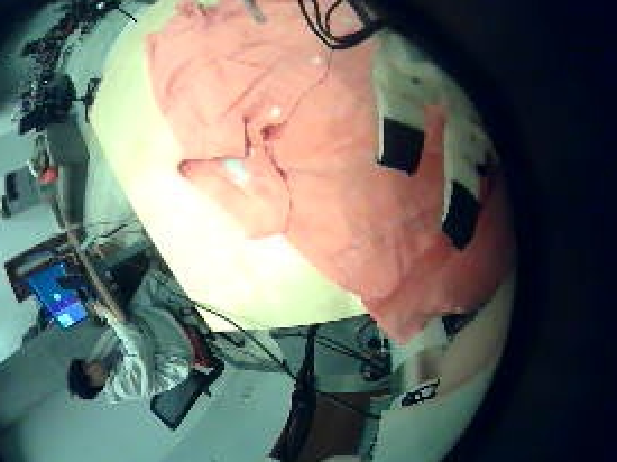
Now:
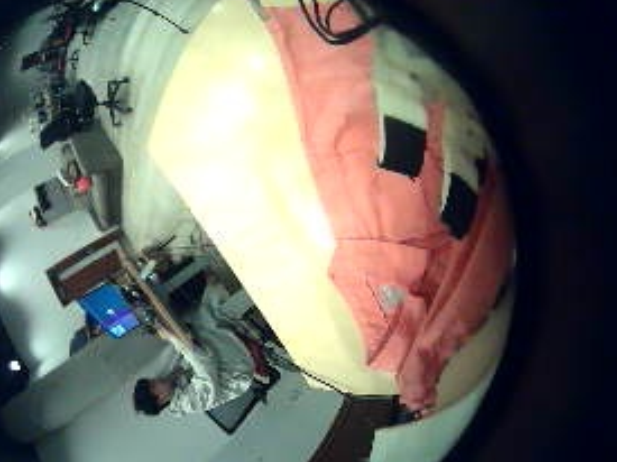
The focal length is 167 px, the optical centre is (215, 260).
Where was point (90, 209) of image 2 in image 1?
[53, 204]
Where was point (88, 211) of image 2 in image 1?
[51, 206]
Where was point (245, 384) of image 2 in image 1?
[183, 370]
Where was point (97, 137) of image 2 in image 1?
[69, 131]
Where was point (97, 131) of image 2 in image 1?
[71, 125]
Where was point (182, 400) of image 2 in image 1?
[115, 382]
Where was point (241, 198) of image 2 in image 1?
[124, 132]
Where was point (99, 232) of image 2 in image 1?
[59, 228]
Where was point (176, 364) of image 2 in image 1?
[113, 347]
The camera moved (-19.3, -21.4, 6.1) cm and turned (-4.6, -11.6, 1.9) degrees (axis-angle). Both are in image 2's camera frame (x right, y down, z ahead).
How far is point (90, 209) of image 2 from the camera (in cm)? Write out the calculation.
Match in image 1: (53, 204)
Lens distortion: too large to triangulate
Estimated depth ~ 332.5 cm
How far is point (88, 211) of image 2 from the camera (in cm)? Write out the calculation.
Match in image 1: (51, 206)
Lens distortion: too large to triangulate
Estimated depth ~ 341.4 cm
